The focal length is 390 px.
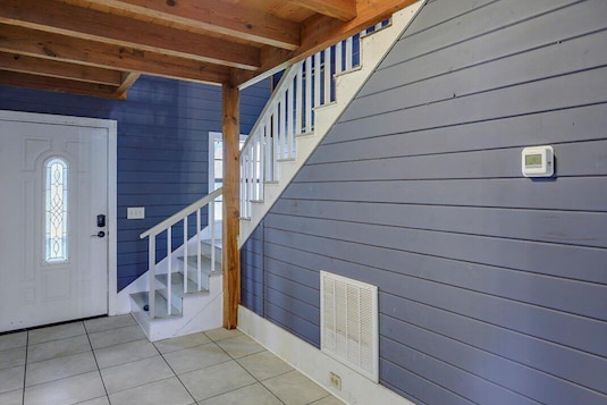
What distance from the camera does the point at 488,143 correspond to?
1.63 m

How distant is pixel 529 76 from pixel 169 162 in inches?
154

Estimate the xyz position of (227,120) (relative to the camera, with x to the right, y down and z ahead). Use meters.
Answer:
(-0.73, -0.79, 3.81)

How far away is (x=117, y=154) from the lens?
14.2 ft

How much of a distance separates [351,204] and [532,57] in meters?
1.29

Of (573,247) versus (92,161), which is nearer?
(573,247)

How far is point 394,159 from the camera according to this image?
6.95 ft

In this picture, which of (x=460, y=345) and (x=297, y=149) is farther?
(x=297, y=149)

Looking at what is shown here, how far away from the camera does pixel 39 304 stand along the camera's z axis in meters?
4.02

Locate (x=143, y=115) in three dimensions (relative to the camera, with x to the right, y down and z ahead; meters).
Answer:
(-1.77, -0.97, 4.46)

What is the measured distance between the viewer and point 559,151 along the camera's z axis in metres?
1.39

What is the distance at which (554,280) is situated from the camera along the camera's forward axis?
1427 millimetres

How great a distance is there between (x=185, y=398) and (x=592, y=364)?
2314mm

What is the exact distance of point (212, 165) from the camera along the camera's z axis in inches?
189

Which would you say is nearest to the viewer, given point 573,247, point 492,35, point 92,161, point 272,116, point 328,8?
point 573,247

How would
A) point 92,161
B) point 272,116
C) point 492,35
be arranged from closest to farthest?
point 492,35 < point 272,116 < point 92,161

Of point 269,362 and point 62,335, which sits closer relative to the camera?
point 269,362

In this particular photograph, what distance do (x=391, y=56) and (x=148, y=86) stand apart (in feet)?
10.7

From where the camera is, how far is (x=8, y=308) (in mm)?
3894

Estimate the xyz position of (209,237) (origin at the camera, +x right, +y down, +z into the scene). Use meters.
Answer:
(-1.12, 0.42, 4.80)

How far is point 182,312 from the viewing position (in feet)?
12.3

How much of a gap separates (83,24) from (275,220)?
188cm

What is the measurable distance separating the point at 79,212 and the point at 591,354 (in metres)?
4.38
